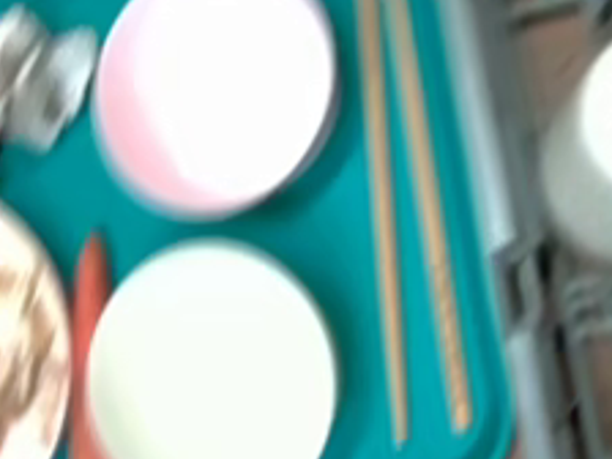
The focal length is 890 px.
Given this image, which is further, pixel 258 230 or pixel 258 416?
pixel 258 230

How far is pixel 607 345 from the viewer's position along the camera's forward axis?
0.378m

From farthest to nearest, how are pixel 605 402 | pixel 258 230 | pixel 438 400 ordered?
pixel 258 230 > pixel 438 400 > pixel 605 402

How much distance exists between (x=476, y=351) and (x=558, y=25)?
152 millimetres

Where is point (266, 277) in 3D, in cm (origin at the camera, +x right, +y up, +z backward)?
(-1.6, -2.0, -38.6)

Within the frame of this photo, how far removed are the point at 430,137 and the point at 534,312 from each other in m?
0.127

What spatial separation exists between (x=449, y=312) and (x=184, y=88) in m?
0.159

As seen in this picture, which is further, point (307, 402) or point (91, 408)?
point (91, 408)

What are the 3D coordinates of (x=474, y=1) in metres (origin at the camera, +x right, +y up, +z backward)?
(0.061, 0.083, -0.314)

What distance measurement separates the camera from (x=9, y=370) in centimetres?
48.1

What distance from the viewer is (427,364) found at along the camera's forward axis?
0.408 meters

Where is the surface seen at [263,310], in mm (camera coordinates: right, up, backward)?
(-17, -34, -389)

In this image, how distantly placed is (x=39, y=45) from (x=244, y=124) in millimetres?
141

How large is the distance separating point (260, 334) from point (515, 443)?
12.0cm

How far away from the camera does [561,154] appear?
29.2 centimetres

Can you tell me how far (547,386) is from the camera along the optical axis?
0.990ft

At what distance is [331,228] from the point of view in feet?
1.405

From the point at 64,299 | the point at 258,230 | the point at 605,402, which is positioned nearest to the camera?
the point at 605,402

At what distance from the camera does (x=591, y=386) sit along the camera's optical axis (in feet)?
1.237

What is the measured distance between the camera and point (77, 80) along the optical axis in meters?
0.471

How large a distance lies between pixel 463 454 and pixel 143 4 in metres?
0.254

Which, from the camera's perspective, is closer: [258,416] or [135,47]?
[258,416]

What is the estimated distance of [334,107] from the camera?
0.389 meters
